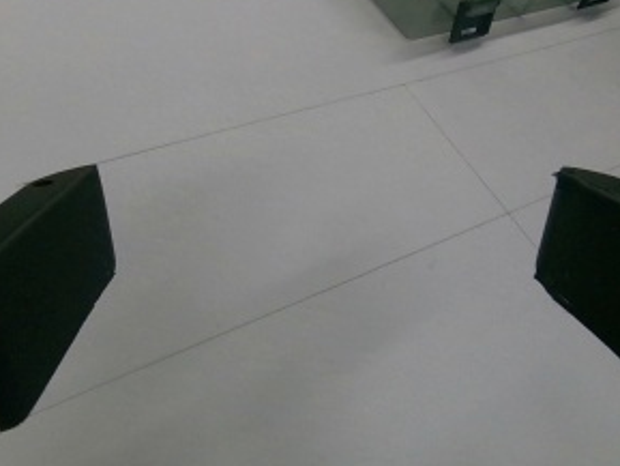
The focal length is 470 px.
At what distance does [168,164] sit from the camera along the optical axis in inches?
8.11

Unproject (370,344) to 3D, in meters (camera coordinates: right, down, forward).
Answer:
(0.023, 0.042, 0.178)

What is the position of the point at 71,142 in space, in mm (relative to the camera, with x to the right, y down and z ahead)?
(-107, -41, 203)

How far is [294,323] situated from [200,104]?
12.1 centimetres

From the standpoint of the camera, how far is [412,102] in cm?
25.4

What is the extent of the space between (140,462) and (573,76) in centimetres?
31.1

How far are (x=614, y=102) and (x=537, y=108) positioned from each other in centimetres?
5.6

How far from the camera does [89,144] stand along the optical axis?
0.20m

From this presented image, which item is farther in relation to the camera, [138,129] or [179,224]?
[138,129]

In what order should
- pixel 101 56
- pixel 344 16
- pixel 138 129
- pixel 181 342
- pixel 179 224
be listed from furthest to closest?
pixel 344 16
pixel 101 56
pixel 138 129
pixel 179 224
pixel 181 342

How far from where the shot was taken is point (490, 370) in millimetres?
181

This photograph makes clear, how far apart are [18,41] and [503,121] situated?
0.26 m

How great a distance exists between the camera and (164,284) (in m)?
0.18

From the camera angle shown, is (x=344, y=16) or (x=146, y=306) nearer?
(x=146, y=306)

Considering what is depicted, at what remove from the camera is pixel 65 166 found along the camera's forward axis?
7.70 inches

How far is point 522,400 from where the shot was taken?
177 millimetres

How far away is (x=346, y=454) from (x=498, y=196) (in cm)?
14.1

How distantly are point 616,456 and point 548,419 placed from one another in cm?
2.6

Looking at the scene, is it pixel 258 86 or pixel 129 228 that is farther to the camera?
pixel 258 86

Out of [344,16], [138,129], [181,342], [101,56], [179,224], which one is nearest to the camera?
[181,342]

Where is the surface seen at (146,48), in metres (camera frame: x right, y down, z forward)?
(-0.087, -0.099, 0.242)

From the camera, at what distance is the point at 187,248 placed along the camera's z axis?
18.7cm

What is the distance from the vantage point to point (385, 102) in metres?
0.25
